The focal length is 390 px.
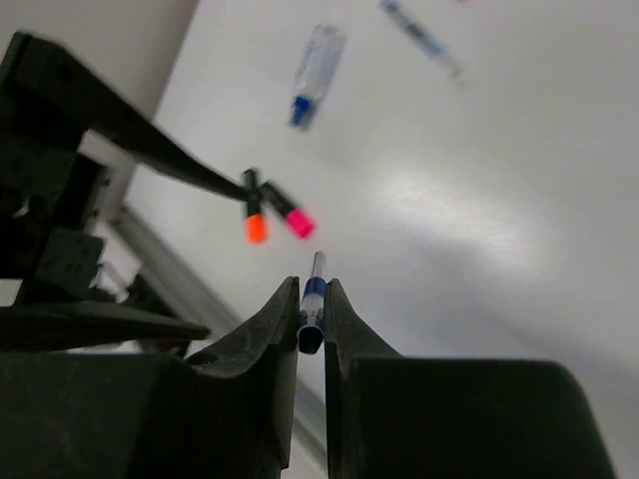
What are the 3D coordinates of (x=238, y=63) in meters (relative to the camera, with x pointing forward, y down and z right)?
(0.609, -0.271, -0.141)

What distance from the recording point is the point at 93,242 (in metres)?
0.226

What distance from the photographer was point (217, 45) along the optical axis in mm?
645

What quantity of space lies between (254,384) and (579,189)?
0.361 metres

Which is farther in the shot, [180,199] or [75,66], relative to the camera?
[180,199]

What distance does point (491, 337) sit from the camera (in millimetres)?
361

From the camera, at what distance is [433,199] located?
0.407 metres

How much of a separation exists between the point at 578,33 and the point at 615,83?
59 mm

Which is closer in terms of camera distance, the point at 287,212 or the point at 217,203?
the point at 287,212

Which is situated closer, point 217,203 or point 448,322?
point 448,322

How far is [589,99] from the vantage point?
13.28 inches

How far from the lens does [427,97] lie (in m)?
0.423

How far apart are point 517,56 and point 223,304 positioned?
474 mm

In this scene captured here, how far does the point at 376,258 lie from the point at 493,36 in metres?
0.257

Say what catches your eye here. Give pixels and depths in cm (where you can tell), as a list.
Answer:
- pink highlighter (291, 213): 50.6 cm
- orange highlighter (255, 216): 54.3 cm
- clear blue-capped marker (314, 75)
- blue pen (313, 304): 14.7 cm

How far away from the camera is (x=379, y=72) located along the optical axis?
1.513 ft

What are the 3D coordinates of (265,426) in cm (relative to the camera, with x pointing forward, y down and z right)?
(7.2, 3.5, -1.2)

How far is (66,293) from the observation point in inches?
8.45
